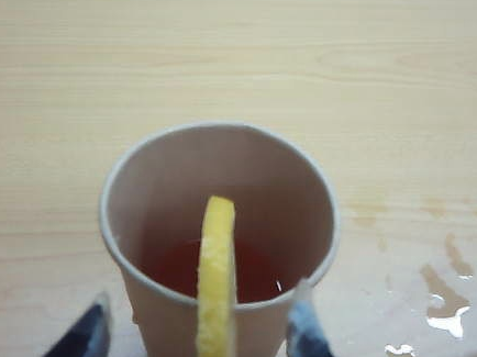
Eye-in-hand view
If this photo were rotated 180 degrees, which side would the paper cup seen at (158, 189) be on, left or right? Right.
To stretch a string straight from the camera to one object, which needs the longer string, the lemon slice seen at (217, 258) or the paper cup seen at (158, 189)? The paper cup.
